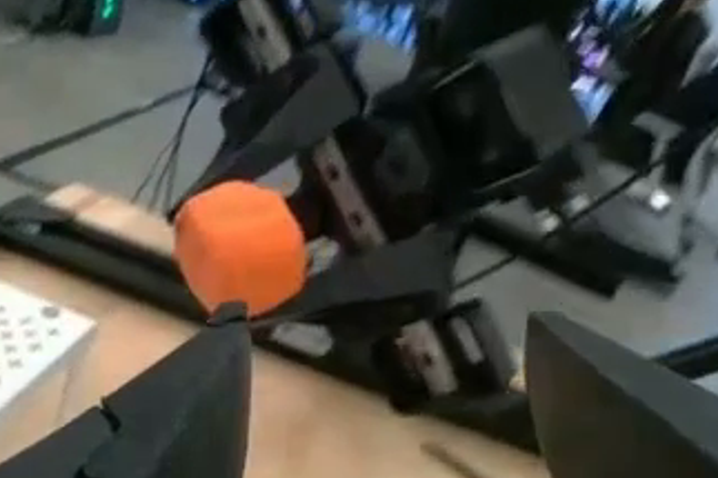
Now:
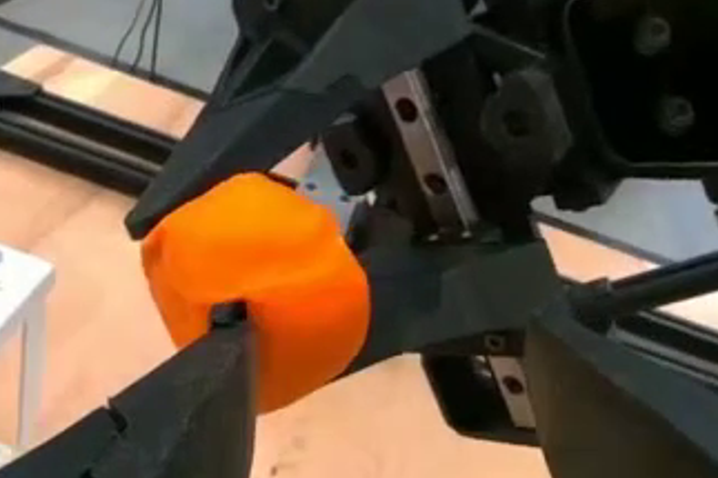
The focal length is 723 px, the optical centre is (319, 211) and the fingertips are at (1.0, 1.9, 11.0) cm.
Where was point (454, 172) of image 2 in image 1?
[365, 209]
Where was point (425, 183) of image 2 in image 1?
[349, 220]
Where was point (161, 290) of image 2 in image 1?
[187, 247]
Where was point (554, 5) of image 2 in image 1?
[417, 100]
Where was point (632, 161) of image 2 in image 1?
[475, 188]
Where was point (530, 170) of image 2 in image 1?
[410, 196]
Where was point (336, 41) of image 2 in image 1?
[281, 119]
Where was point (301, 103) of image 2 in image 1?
[260, 149]
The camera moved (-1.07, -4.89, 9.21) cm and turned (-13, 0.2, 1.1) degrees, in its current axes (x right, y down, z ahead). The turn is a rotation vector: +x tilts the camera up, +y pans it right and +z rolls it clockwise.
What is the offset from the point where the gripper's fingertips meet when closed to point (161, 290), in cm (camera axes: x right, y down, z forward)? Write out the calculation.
Same point in image 1: (187, 247)
Lens distortion: small
With the camera's turn undone = (187, 247) rotated by (13, -0.2, -1.1) degrees = (182, 84)
Shift in y = 84 − 290 = -206 px
Pixels from centre = 84 − 211 = -127 px
Depth = (focal length × move down − pixels from centre × move ahead) ÷ shift = (723 × (-4.89) − (-127) × 9.21) ÷ (-206) = (-3535.47 − (-1169.67)) ÷ (-206) = -2365.8 ÷ (-206) = 11.5 cm
Right of the camera = (x − centre x) × depth ÷ focal length = (161 − 319) × 11.5 ÷ 723 = -2.5 cm
Down from the camera = (y − centre y) × depth ÷ focal length = (290 − 211) × 11.5 ÷ 723 = 1.3 cm
From the fingertips = (right, down, depth) − fingertips = (-2.5, 1.3, 11.5) − (1.0, 1.9, 11.0) = (-3.5, -0.6, 0.5) cm
Would closing now pinch that exact spot? maybe
